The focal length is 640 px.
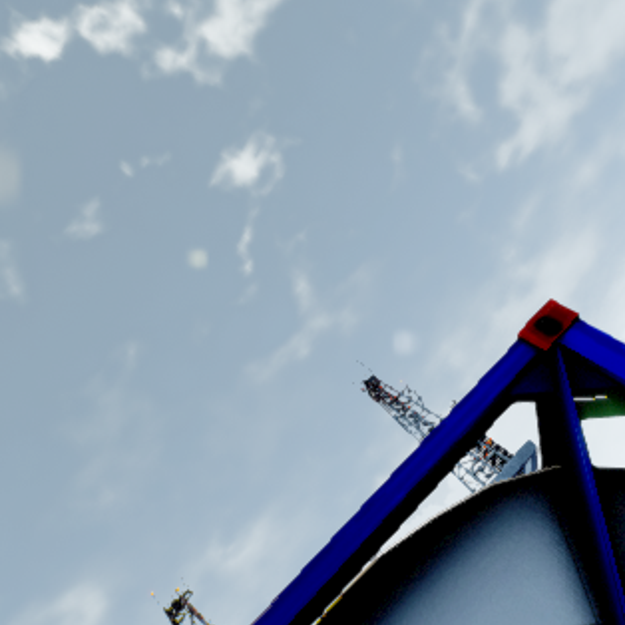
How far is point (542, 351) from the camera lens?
2539 millimetres

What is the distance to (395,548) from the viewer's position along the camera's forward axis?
2.49 metres

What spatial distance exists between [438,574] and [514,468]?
1138 millimetres

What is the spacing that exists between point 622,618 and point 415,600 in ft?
2.15

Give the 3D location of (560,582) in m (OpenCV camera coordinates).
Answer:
(0.82, 0.90, 2.17)

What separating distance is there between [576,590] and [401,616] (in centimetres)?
59

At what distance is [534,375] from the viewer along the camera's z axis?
8.33 ft

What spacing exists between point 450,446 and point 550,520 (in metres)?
0.43

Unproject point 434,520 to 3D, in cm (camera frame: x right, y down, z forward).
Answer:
(47, 81, 251)

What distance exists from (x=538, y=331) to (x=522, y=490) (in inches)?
24.3

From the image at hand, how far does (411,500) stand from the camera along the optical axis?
2.39 meters

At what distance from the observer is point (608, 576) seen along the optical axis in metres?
2.05

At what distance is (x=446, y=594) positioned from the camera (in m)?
2.26

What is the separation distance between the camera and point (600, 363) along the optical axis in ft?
8.04

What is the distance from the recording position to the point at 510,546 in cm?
231

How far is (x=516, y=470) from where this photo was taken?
329 centimetres

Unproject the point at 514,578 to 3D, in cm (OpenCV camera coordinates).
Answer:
(68, 91, 222)
